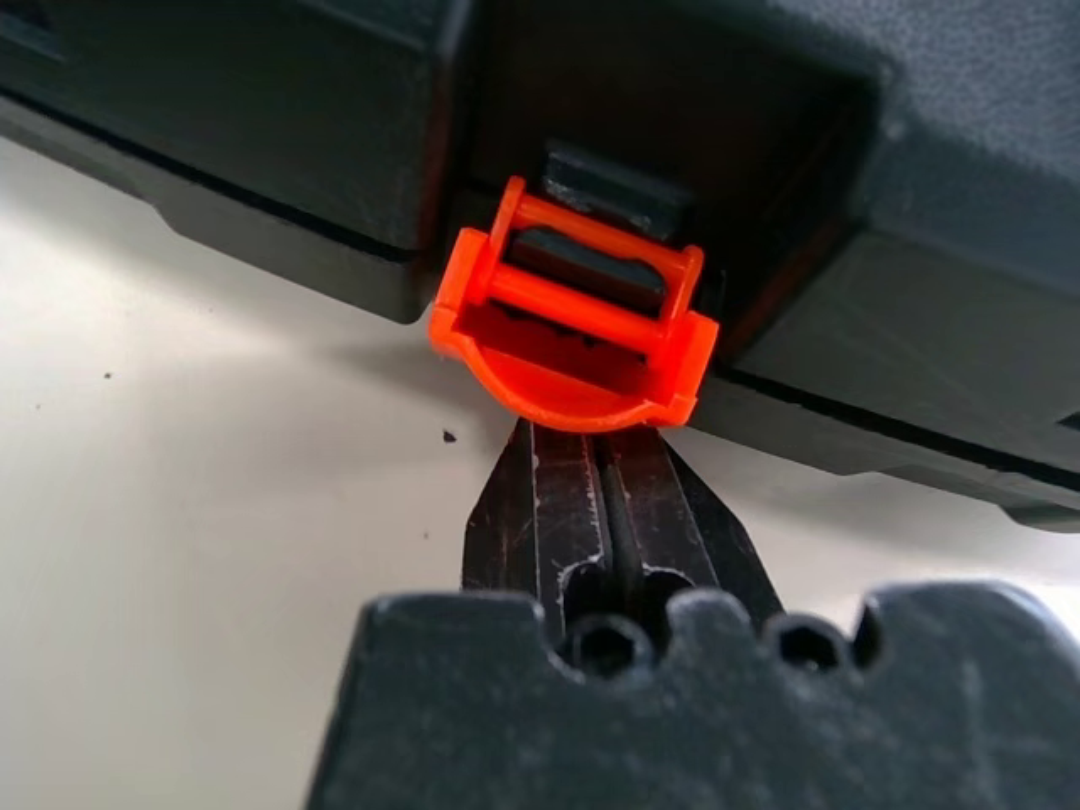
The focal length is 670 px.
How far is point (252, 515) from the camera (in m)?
0.10
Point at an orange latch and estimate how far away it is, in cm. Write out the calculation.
Position in the image: (576, 319)
Edge pixels: (446, 268), (706, 369)
Size in pixels = √((706 - 446)² + (369 - 268)²) = 279 px
Actual size ≈ 2.7 cm
Distance from the camera = focal length · actual size / size in pixels = 670 · 2.7 / 279 = 6.5 cm
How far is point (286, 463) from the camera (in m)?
0.10
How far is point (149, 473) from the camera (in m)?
0.10
